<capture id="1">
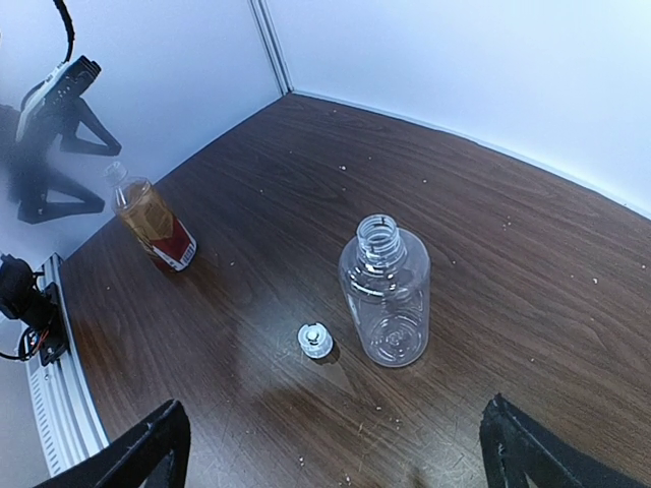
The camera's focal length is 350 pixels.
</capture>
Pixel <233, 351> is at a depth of 0.381 m.
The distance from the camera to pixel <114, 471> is 0.053 m.
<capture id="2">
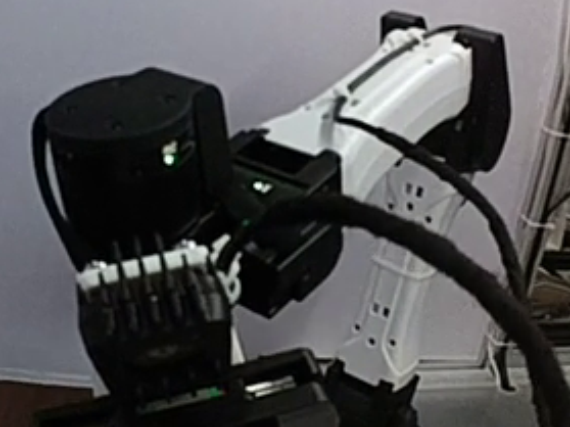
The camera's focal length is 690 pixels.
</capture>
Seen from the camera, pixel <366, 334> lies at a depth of 0.564 m.
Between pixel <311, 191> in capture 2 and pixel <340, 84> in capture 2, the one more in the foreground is pixel <311, 191> in capture 2.
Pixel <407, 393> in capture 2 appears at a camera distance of 0.580 m.
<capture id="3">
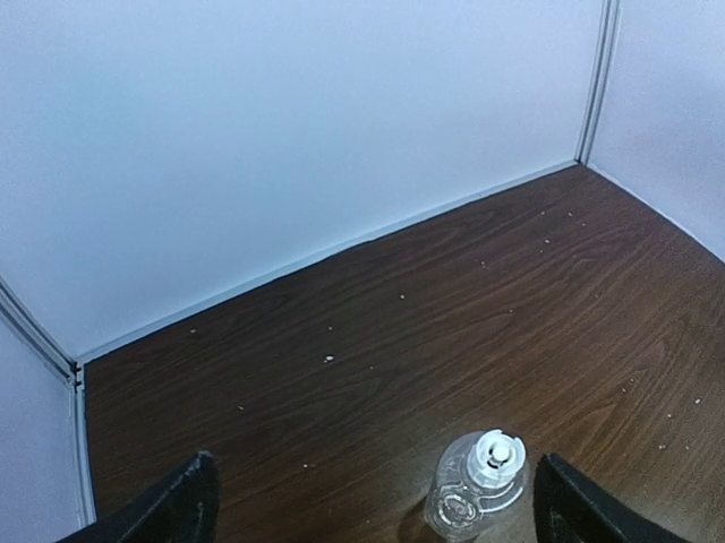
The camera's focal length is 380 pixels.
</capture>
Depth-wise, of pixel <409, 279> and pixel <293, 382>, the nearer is pixel <293, 382>.
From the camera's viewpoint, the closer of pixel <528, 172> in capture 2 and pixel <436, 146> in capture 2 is pixel <436, 146> in capture 2.
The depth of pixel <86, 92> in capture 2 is 0.261 m.
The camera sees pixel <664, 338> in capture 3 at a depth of 0.443 m.
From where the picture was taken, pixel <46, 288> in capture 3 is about 0.405 m away.
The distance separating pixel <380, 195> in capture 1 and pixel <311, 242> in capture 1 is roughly 0.123 m.
